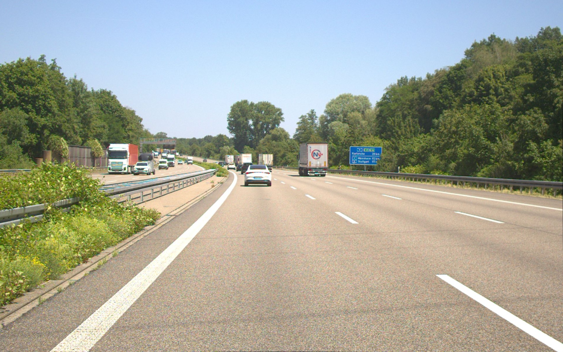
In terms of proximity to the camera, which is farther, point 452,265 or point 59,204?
point 59,204

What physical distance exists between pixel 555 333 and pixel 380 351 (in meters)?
1.86

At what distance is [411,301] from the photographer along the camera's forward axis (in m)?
11.1

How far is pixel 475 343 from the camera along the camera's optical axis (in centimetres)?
861

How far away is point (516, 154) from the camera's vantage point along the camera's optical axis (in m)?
67.8

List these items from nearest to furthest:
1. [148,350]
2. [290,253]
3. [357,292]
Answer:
1. [148,350]
2. [357,292]
3. [290,253]

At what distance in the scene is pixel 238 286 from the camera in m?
12.6

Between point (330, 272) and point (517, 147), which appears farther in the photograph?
point (517, 147)

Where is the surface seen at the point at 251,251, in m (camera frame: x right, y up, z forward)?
(-0.48, -1.34, 17.16)

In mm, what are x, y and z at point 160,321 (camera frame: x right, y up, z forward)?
(-1140, -1417, 9632)

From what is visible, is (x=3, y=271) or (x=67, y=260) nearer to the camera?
(x=3, y=271)

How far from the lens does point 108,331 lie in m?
9.08

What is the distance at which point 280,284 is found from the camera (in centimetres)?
1253

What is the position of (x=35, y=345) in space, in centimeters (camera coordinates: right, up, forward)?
(-202, -143, 832)

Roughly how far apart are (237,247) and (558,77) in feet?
159

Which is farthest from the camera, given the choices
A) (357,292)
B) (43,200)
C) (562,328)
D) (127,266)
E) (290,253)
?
(43,200)

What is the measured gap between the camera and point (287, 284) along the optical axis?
1257 cm

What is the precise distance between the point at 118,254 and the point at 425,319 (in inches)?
305

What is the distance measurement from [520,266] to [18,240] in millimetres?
7292

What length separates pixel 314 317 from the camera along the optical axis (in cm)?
991

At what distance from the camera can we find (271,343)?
8.47 meters

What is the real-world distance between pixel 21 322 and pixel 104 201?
12.7 meters

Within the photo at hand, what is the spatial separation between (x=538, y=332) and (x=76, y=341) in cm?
409
